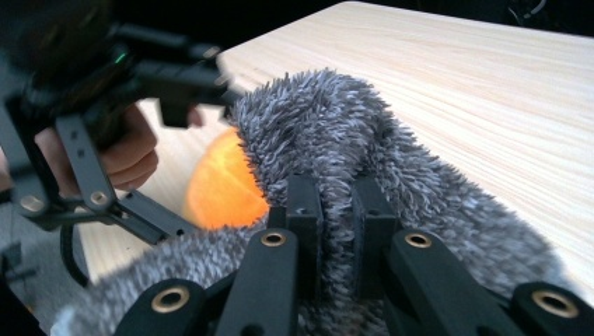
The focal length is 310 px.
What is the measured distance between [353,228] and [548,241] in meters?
0.20

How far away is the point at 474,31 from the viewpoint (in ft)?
1.49

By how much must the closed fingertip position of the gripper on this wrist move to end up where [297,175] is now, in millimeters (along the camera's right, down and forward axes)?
(-8, -4, -19)

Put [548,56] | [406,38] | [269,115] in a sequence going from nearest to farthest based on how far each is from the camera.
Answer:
[269,115]
[548,56]
[406,38]

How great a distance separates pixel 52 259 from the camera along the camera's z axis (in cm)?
112.2

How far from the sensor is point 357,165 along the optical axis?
0.09 m

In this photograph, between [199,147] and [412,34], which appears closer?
[199,147]

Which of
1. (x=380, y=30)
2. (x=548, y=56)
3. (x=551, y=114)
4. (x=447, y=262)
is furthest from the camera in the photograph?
(x=380, y=30)

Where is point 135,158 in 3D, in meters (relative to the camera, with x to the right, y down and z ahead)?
(-0.104, -0.006, 0.196)

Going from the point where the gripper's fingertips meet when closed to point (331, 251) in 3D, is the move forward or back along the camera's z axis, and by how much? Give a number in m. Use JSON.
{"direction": "back", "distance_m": 0.031}

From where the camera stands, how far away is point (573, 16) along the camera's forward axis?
130.9 cm

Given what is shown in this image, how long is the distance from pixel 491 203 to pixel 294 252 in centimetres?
7.1

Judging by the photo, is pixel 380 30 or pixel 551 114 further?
pixel 380 30

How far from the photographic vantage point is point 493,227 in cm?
9.3

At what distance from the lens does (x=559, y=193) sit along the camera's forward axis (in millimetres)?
226

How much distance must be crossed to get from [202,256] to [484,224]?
8.6 cm

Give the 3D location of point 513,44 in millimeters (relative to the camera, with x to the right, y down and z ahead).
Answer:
(291, -166, 406)

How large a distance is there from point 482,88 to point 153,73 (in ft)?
1.11

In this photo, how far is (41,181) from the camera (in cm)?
12.8

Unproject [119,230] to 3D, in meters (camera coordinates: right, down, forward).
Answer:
(-0.157, 0.056, 0.270)

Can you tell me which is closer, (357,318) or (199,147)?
(357,318)

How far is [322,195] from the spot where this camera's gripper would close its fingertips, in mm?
25

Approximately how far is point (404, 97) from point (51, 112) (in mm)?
324

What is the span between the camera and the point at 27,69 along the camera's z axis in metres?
0.13

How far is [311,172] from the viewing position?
9.3 cm

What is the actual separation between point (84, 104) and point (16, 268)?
141.3 centimetres

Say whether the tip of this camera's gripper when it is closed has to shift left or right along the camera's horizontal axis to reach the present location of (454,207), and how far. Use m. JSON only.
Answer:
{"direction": "right", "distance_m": 0.042}
